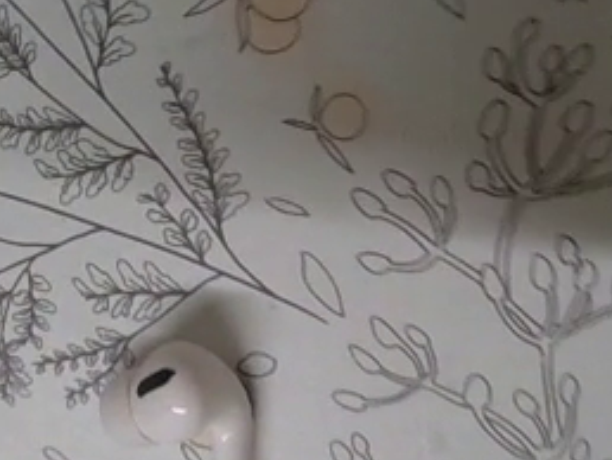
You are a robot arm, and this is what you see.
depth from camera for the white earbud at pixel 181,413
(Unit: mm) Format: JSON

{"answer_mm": 136}

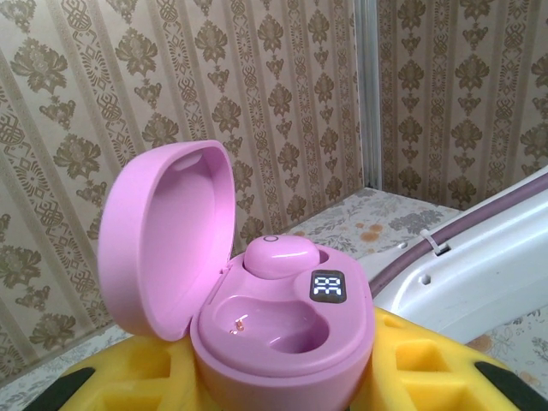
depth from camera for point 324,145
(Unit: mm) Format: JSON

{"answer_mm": 877}

